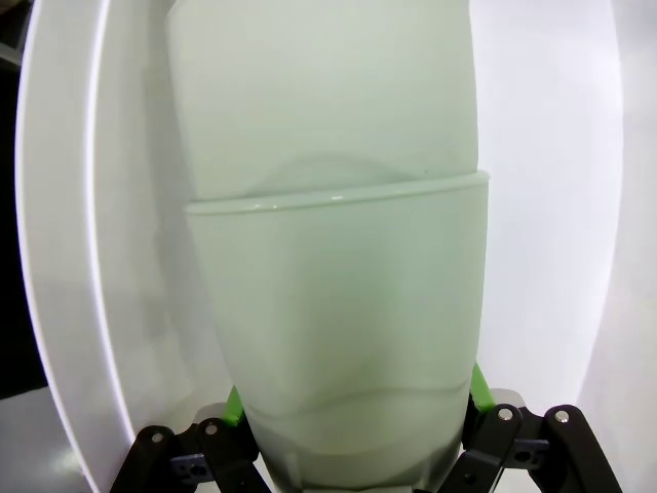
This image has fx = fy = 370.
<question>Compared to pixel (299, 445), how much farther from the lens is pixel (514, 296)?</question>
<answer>Just about 17.8 centimeters.</answer>
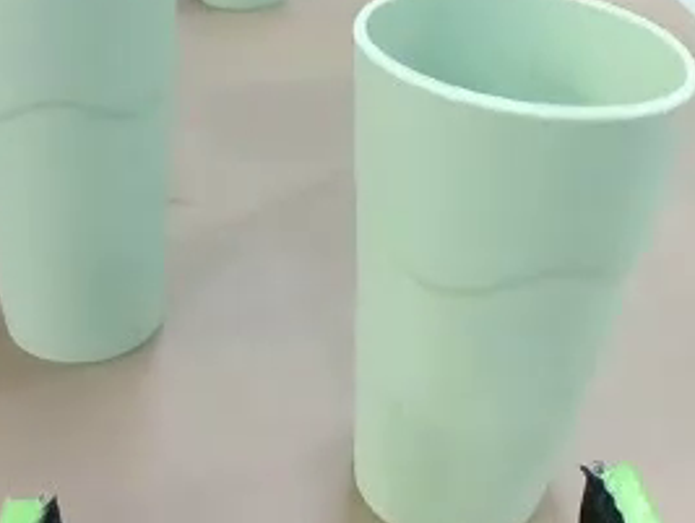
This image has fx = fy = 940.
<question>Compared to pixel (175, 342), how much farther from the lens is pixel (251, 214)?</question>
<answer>Just about 8.1 centimeters.</answer>
